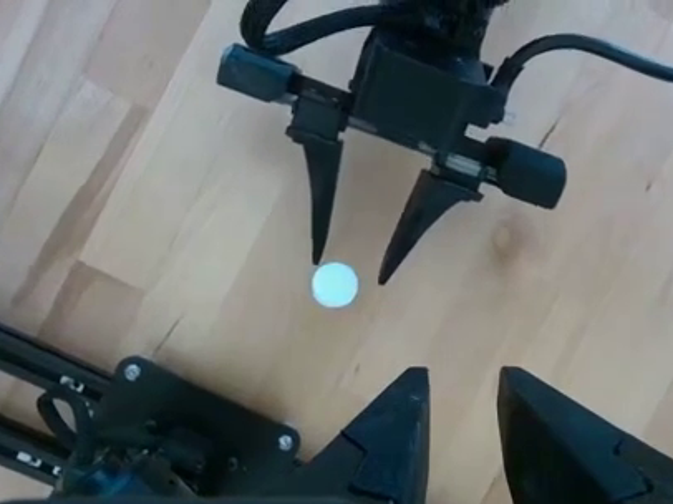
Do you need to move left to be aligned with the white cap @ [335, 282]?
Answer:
Yes
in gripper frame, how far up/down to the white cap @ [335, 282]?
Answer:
5.2 centimetres down
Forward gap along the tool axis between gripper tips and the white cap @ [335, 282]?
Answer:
24.2 centimetres
